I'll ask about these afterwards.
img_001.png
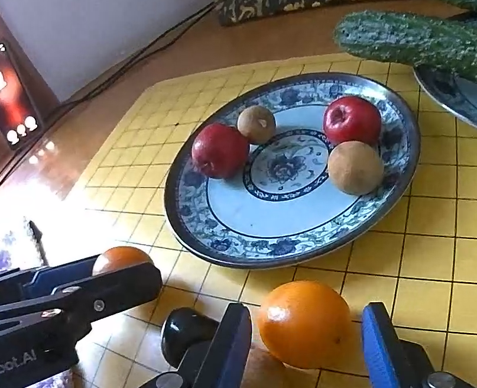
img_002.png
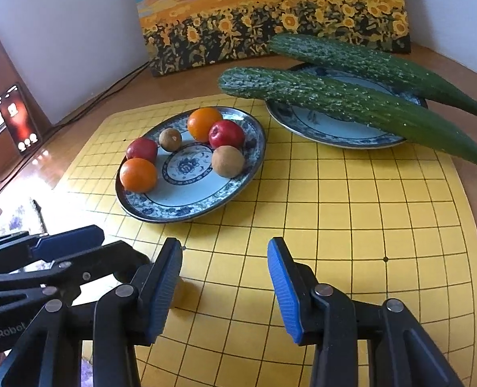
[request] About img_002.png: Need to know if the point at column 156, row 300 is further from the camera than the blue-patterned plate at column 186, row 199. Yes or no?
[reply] no
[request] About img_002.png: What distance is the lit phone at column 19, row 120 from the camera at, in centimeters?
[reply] roughly 37.1cm
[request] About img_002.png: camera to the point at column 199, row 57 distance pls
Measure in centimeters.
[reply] roughly 39.1cm
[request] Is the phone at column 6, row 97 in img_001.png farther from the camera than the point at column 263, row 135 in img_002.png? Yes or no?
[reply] yes
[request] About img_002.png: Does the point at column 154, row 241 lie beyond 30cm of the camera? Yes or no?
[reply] no
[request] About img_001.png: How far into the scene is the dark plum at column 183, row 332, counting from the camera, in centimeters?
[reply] roughly 14.2cm
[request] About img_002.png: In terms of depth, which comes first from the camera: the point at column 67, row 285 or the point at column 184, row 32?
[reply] the point at column 67, row 285
